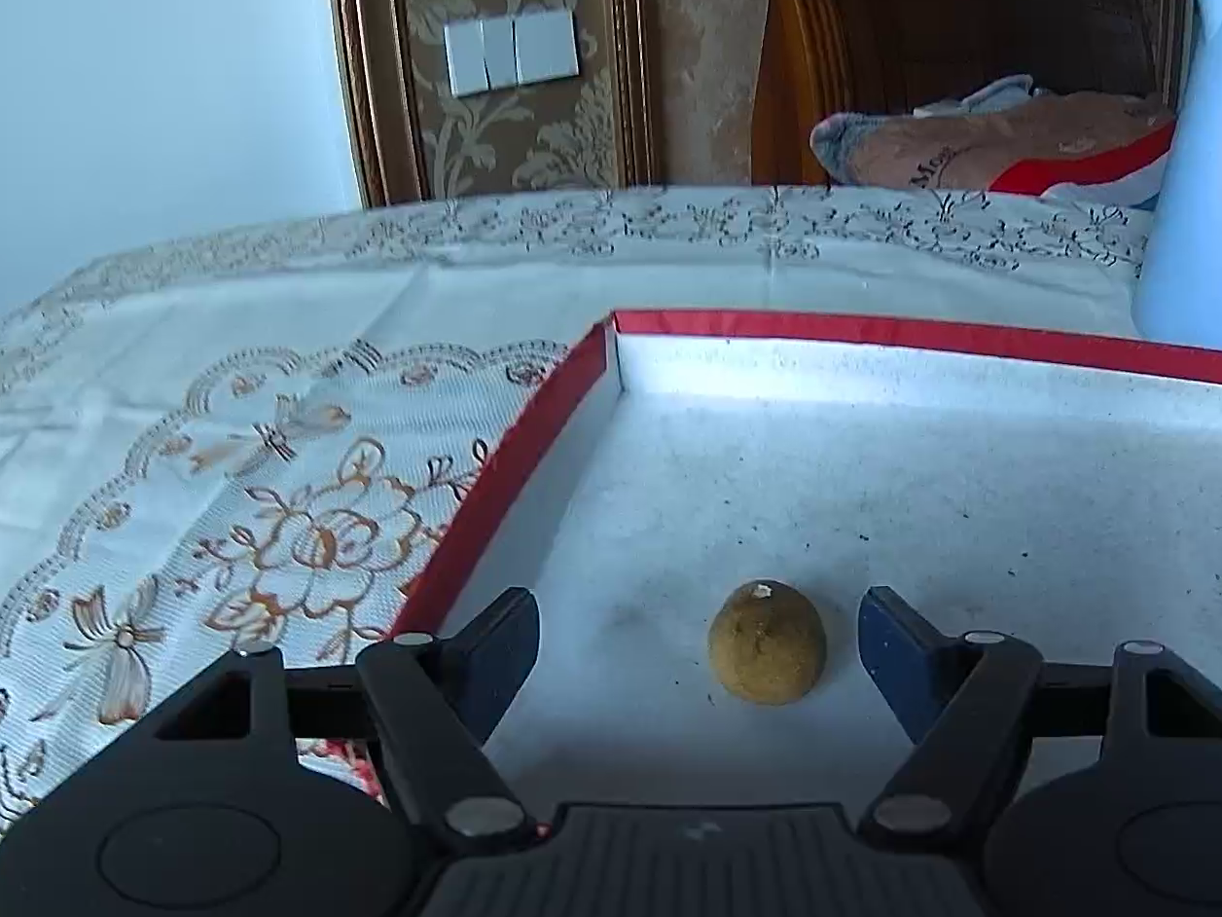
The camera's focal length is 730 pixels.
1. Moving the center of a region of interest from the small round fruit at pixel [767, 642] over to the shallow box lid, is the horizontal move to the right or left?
left
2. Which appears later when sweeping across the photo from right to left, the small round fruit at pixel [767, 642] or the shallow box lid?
the shallow box lid
